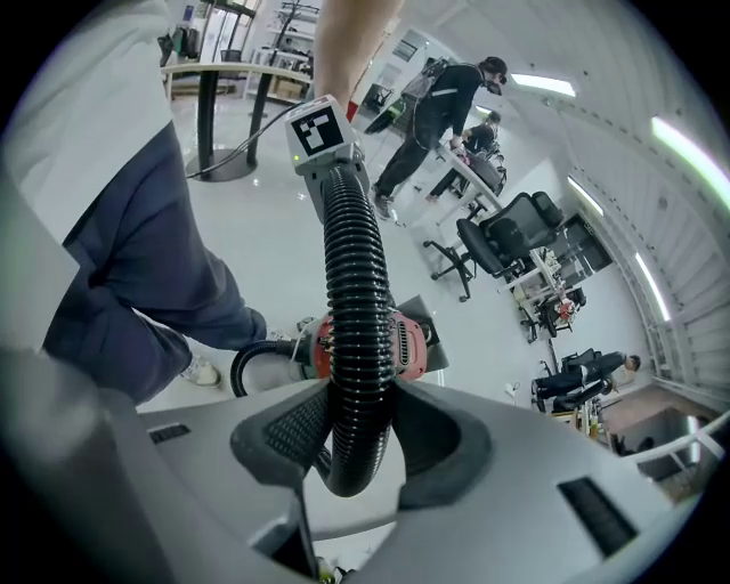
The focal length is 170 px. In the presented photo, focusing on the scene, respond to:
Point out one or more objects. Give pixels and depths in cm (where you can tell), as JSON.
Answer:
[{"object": "person", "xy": [439, 97]}, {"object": "vacuum cleaner", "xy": [405, 343], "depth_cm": 38.6}, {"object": "hose", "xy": [356, 332], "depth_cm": 9.6}]

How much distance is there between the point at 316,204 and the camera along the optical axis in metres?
0.269

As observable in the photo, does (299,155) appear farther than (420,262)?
No

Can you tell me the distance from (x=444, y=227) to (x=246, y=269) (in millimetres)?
2260

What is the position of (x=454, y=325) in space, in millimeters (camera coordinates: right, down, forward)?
(723, 232, 1281)

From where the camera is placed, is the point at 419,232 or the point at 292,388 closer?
the point at 292,388

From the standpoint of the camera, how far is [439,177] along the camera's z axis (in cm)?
111.9

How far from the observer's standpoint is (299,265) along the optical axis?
2.872 ft

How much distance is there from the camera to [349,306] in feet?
0.318

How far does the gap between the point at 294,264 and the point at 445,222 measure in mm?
2181

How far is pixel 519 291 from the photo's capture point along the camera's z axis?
8.012 feet

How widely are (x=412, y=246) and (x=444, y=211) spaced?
154.6 cm

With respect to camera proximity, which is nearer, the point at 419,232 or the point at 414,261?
the point at 414,261

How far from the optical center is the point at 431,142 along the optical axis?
970 mm

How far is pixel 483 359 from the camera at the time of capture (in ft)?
4.238

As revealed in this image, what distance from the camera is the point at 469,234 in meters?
1.139

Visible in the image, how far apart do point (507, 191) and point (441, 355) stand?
4188mm

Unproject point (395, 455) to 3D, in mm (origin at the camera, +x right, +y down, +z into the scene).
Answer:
(152, 769, 655)
